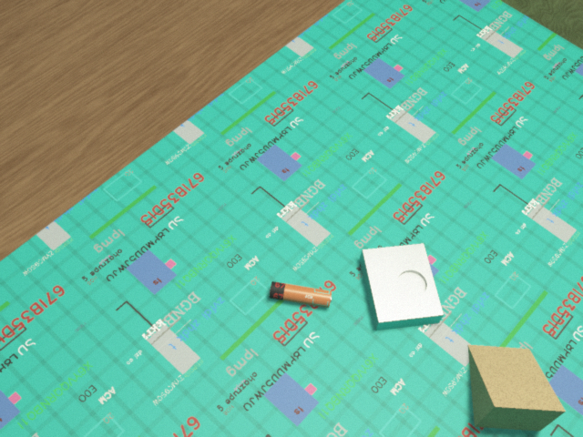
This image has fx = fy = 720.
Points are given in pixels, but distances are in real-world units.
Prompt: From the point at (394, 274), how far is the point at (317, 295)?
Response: About 88 mm

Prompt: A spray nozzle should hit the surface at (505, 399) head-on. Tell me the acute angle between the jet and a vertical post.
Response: About 38°

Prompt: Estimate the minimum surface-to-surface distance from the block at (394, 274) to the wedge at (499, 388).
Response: About 37 mm

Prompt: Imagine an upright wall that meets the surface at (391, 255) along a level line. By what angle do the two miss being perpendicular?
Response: About 0°

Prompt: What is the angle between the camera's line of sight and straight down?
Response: About 32°

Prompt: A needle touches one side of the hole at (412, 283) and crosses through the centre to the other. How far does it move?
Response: About 32 mm

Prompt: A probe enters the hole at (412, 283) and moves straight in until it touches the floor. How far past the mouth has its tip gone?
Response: About 6 mm

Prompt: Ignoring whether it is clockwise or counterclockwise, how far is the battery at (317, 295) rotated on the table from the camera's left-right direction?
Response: About 9°

